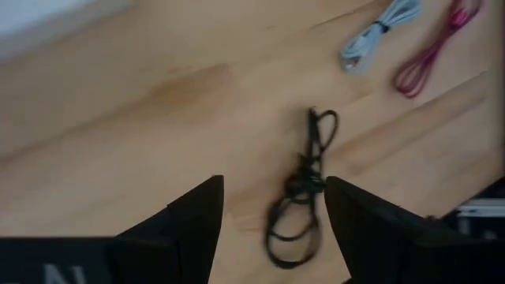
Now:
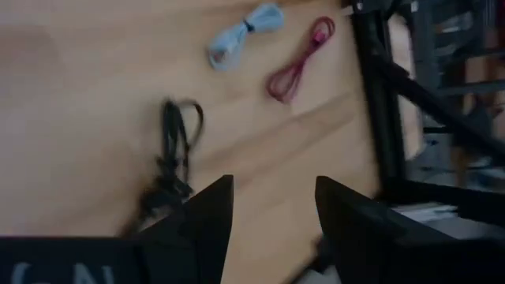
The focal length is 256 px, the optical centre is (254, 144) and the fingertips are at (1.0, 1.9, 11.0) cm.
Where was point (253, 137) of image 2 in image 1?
[376, 130]
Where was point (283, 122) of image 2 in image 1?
[406, 112]
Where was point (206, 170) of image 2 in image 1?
[335, 159]
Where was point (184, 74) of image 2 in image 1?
[320, 82]
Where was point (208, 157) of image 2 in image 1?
[337, 148]
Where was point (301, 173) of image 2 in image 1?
[420, 158]
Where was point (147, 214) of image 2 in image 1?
[289, 196]
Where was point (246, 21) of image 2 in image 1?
[381, 22]
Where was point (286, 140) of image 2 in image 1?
[408, 129]
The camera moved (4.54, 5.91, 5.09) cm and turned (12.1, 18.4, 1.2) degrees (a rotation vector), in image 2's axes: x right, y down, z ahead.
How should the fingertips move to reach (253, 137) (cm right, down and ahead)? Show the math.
Same point in image 1: (376, 130)
Lens distortion: small
Without the rotation = (376, 130) rotated by (-12.1, -18.4, -1.2) degrees = (286, 182)
Parallax in y = 182 - 137 = 45 px
Pixels from centre = 182 - 144 = 38 px
Depth = (focal length * move down - pixels from centre * move ahead) / parallax = (256 * 5.91 - 38 * 5.09) / 45 = (1512.96 - 193.42) / 45 = 1319.54 / 45 = 29.3 cm
Right of the camera = (x - centre x) * depth / focal length = (253 - 254) * 29.3 / 256 = -0.1 cm
Down from the camera = (y - centre y) * depth / focal length = (137 - 144) * 29.3 / 256 = -0.8 cm
Offset = (right, down, depth) - fingertips = (-0.1, -0.8, 29.3) - (1.0, 1.9, 11.0) = (-1.1, -2.7, 18.3) cm
Would the fingertips close on that exact spot? no
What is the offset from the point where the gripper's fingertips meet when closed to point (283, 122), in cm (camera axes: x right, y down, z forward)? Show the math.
Same point in image 1: (406, 112)
Lens distortion: small
Without the rotation = (406, 112) rotated by (-12.1, -18.4, -1.2) degrees = (309, 165)
Parallax in y = 165 - 122 = 43 px
Pixels from centre = 165 - 144 = 21 px
Depth = (focal length * move down - pixels from centre * move ahead) / parallax = (256 * 5.91 - 21 * 5.09) / 43 = (1512.96 - 106.89) / 43 = 1406.07 / 43 = 32.7 cm
Right of the camera = (x - centre x) * depth / focal length = (283 - 254) * 32.7 / 256 = 3.7 cm
Down from the camera = (y - centre y) * depth / focal length = (122 - 144) * 32.7 / 256 = -2.8 cm
Offset = (right, down, depth) - fingertips = (3.7, -2.8, 32.7) - (1.0, 1.9, 11.0) = (2.7, -4.7, 21.7) cm
Would the fingertips close on that exact spot? no
